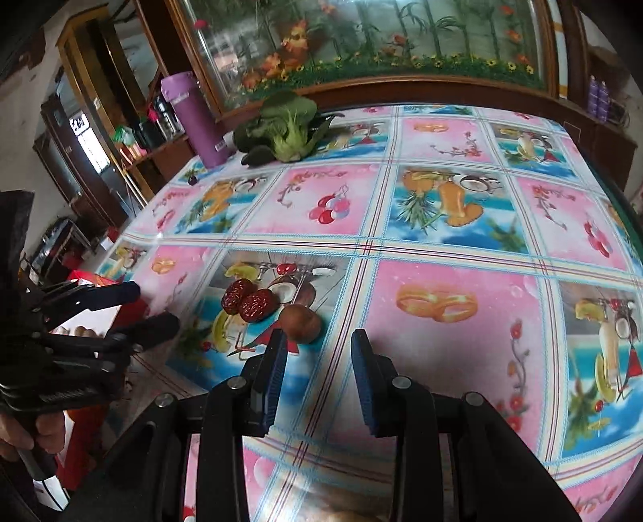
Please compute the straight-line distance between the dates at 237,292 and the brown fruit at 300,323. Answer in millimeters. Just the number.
64
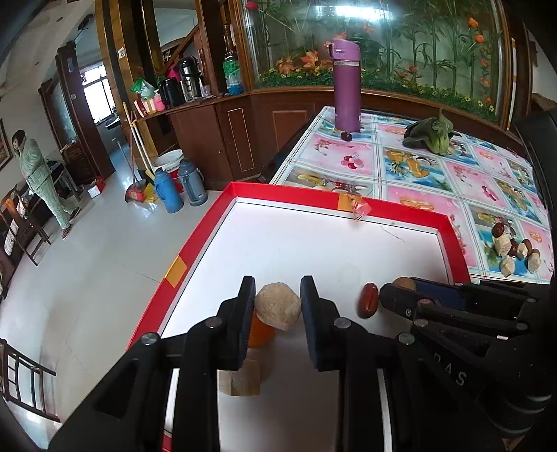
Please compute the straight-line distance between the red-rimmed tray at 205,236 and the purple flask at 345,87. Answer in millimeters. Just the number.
422
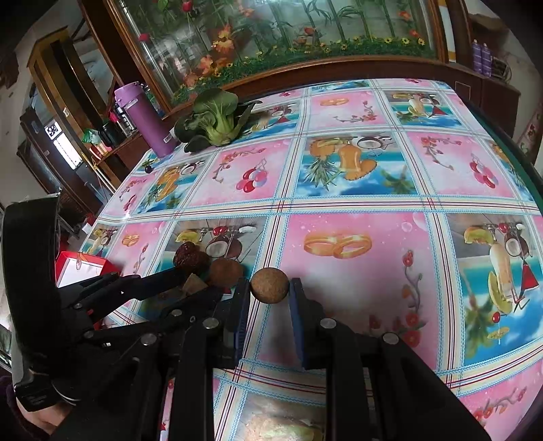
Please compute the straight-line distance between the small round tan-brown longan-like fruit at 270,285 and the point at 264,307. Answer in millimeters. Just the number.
42
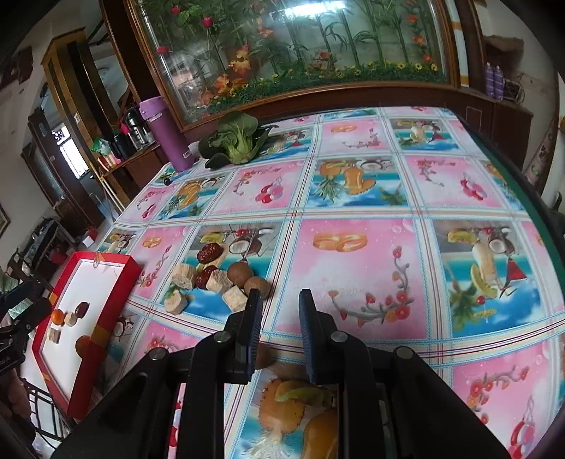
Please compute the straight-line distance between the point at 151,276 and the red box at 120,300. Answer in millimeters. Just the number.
60
